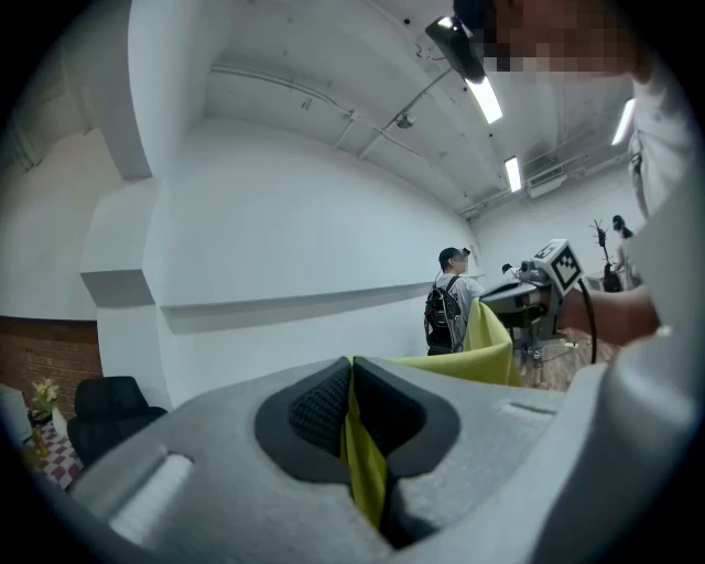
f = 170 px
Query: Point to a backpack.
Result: x=447, y=312
